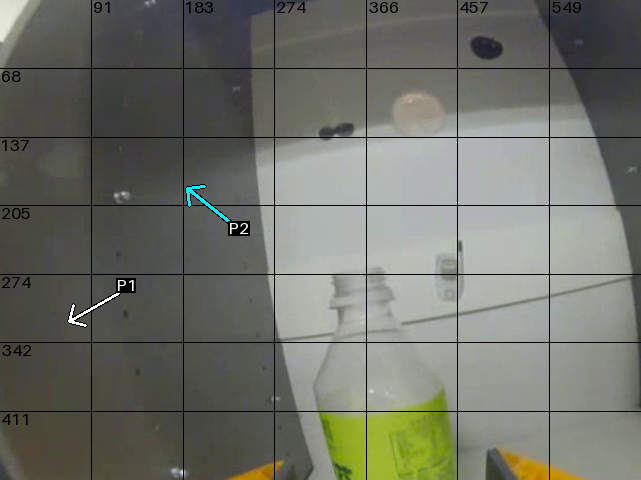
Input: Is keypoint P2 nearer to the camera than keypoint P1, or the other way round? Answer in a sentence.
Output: Pretty sure it's keypoint P1.
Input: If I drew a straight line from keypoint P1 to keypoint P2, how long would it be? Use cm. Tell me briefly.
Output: Around 15.2 cm, point to point.
